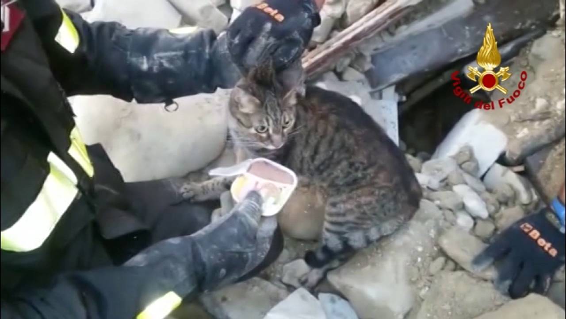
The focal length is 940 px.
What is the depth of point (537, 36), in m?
1.385
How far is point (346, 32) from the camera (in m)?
1.521
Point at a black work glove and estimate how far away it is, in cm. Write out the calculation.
Pixel: (212, 251)
Edge pixels: (124, 265), (276, 222)
Apparent size = sqrt((276 - 124)^2 + (265 - 222)^2) = 158 px
Physical size ≈ 20.2 cm
Depth = focal length * physical size / apparent size = 940 * 20.2 / 158 = 120.2 cm
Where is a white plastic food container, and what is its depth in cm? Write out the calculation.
Pixel: (260, 182)
Edge pixels: (212, 169), (293, 190)
Apparent size = sqrt((293 - 212)^2 + (190 - 169)^2) = 84 px
Physical size ≈ 11.4 cm
Depth = focal length * physical size / apparent size = 940 * 11.4 / 84 = 127.6 cm
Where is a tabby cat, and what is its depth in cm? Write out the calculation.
Pixel: (323, 162)
Edge pixels: (236, 86), (397, 227)
Apparent size = sqrt((397 - 236)^2 + (227 - 86)^2) = 214 px
Physical size ≈ 31.3 cm
Depth = focal length * physical size / apparent size = 940 * 31.3 / 214 = 137.5 cm
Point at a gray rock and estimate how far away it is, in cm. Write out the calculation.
Pixel: (464, 250)
Edge pixels: (445, 232), (493, 278)
Apparent size = sqrt((493 - 445)^2 + (278 - 232)^2) = 66 px
Physical size ≈ 9.7 cm
Depth = focal length * physical size / apparent size = 940 * 9.7 / 66 = 138.2 cm
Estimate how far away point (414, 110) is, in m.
1.601
